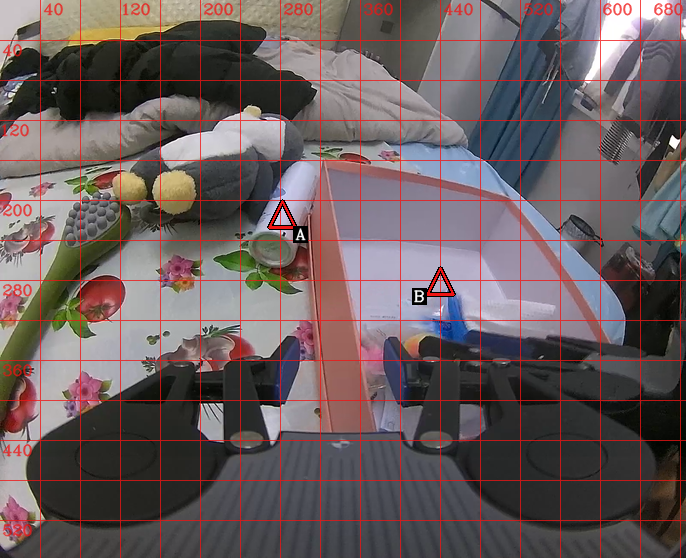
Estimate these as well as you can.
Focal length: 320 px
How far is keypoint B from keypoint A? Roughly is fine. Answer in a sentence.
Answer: The distance is about 24 cm.
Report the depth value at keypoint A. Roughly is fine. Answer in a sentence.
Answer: It's 39 cm away.
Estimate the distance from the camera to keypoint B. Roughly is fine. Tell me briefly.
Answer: About 45 cm.
